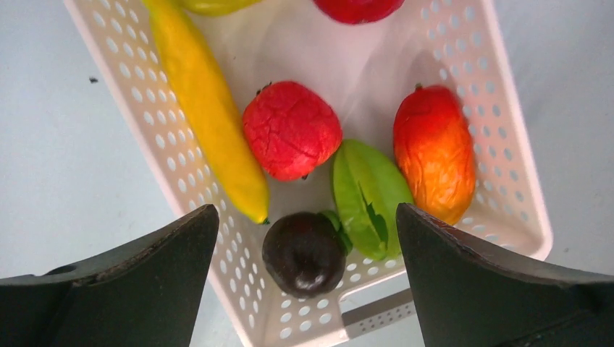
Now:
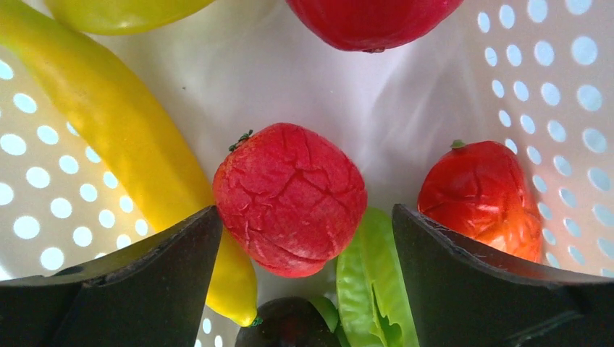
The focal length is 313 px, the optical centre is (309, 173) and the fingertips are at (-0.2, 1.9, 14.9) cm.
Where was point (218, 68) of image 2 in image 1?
[257, 45]
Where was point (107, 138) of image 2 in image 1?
[188, 81]
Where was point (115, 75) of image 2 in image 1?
[199, 41]
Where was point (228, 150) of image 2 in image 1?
[256, 93]
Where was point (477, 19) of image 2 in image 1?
[420, 13]
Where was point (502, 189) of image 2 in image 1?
[445, 111]
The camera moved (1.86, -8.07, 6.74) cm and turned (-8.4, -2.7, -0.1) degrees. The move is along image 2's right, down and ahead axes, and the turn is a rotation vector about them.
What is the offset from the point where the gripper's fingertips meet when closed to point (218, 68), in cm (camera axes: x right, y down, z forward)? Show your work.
In image 1: (257, 45)
Lens distortion: small
With the camera's turn undone = (257, 45) rotated by (8.4, 2.7, 0.1) degrees = (269, -11)
Shift in y = -11 − 68 = -79 px
Pixels from centre = -11 − 173 = -184 px
Depth = (focal length × move down − pixels from centre × move ahead) ÷ shift = (313 × (-8.07) − (-184) × 6.74) ÷ (-79) = (-2525.91 − (-1240.16)) ÷ (-79) = -1285.75 ÷ (-79) = 16.3 cm
Right of the camera = (x − centre x) × depth ÷ focal length = (218 − 309) × 16.3 ÷ 313 = -4.7 cm
Down from the camera = (y − centre y) × depth ÷ focal length = (68 − 173) × 16.3 ÷ 313 = -5.5 cm
From the fingertips = (right, down, depth) − fingertips = (-4.7, -5.5, 16.3) − (-0.2, 1.9, 14.9) = (-4.5, -7.4, 1.4) cm
Between the fingers? no
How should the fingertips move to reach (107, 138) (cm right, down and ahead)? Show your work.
In image 1: (188, 81)
Lens distortion: small
With the camera's turn undone = (188, 81) rotated by (8.4, 2.7, 0.1) degrees = (199, 30)
Shift in y = 30 − 138 = -108 px
Pixels from centre = 30 − 173 = -143 px
Depth = (focal length × move down − pixels from centre × move ahead) ÷ shift = (313 × (-8.07) − (-143) × 6.74) ÷ (-108) = (-2525.91 − (-963.82)) ÷ (-108) = -1562.09 ÷ (-108) = 14.5 cm
Right of the camera ≈ -9.5 cm
Down from the camera ≈ -1.7 cm
From the fingertips = (right, down, depth) − fingertips = (-9.5, -1.7, 14.5) − (-0.2, 1.9, 14.9) = (-9.3, -3.6, -0.4) cm
Between the fingers? no
